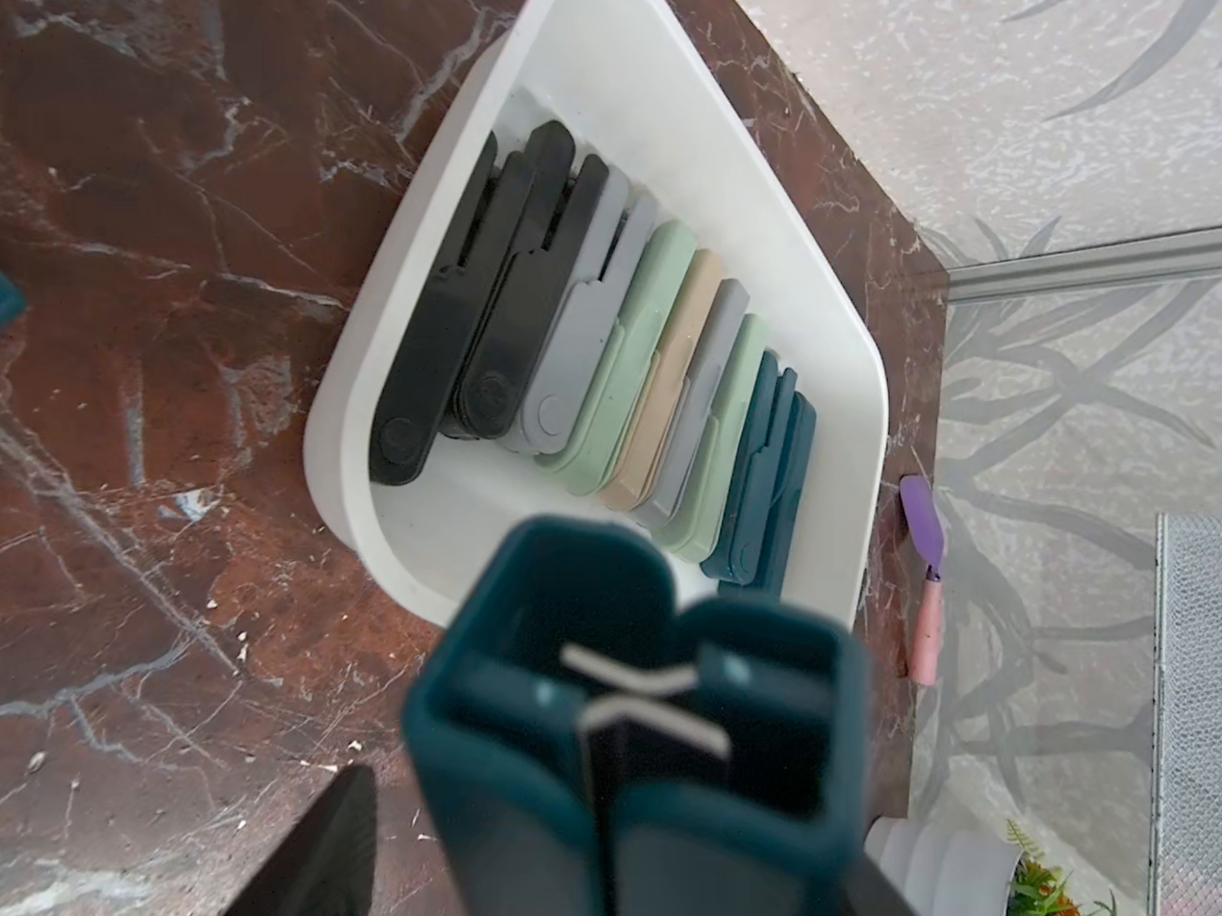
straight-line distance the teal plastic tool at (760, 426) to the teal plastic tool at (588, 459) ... 16.9 cm.
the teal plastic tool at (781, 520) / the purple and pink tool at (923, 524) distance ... 33.9 cm.
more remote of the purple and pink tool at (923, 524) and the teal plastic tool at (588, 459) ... The purple and pink tool.
